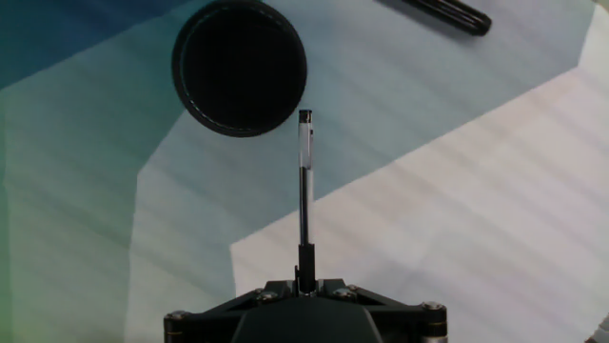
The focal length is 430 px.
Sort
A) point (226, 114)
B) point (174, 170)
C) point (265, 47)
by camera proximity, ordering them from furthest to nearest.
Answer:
point (174, 170)
point (265, 47)
point (226, 114)

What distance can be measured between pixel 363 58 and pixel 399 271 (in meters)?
0.208

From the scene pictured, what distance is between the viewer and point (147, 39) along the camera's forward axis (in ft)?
1.236

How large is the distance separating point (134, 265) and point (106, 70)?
7.35 inches

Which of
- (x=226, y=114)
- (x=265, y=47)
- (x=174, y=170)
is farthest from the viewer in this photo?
(x=174, y=170)

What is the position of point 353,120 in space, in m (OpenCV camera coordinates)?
(0.041, -0.052, 0.393)

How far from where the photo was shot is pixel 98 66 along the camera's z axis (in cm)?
38.2

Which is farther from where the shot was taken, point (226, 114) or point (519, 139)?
point (519, 139)

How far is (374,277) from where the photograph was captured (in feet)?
1.411

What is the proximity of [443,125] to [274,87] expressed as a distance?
158 mm

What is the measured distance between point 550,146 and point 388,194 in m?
0.155

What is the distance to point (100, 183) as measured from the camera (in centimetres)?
40.7

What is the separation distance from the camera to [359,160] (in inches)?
15.84

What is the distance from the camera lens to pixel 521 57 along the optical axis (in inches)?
15.00

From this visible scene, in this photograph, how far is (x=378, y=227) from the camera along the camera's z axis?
41.8 centimetres

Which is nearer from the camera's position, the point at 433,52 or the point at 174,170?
the point at 433,52

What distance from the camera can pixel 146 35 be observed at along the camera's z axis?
14.80 inches

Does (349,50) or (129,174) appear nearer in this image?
(349,50)

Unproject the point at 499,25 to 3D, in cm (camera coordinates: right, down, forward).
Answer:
(16.5, -13.2, 37.4)

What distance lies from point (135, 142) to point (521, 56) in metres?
0.356

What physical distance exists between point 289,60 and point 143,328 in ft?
1.000

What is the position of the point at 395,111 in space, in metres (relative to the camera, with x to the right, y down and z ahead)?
(0.079, -0.060, 0.392)

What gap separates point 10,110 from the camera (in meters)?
0.391
